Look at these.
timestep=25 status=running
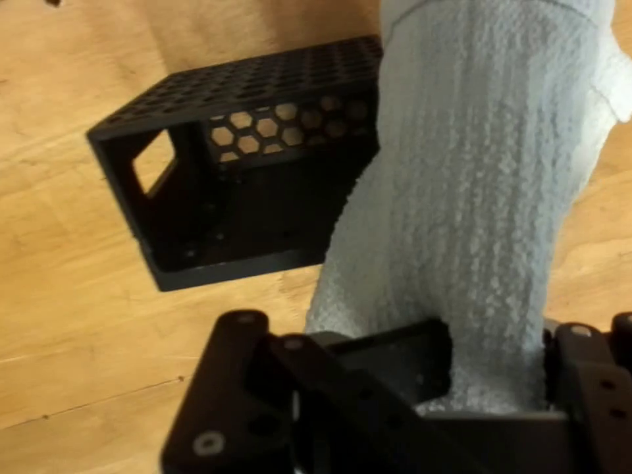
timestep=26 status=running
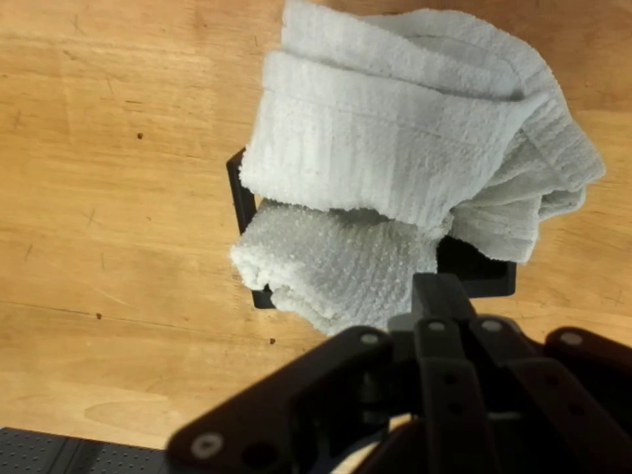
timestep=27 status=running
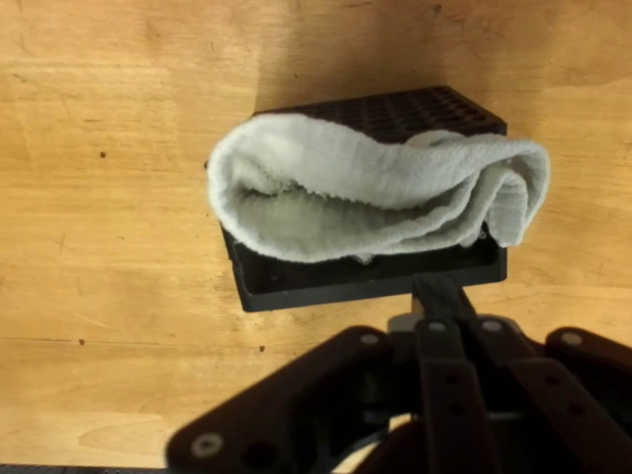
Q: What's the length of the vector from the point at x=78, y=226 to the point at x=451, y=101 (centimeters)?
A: 29.2 cm.
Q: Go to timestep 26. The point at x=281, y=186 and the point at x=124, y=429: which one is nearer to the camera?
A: The point at x=281, y=186.
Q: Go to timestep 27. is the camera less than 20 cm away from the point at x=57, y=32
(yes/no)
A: No.
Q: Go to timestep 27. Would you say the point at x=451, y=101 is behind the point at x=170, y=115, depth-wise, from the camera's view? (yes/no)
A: No.
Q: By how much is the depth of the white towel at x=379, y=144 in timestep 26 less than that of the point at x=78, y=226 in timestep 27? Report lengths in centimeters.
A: 18.8 cm.
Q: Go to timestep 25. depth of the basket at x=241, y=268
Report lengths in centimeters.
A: 22.8 cm.
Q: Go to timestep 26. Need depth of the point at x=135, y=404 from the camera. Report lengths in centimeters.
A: 47.8 cm.
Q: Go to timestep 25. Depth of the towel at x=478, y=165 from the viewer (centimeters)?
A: 12.0 cm.
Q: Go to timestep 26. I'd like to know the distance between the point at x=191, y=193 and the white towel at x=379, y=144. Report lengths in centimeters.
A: 22.3 cm.
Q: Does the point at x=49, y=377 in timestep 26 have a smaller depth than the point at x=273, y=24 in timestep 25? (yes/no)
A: No.
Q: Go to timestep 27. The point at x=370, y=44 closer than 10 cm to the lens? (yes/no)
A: No.
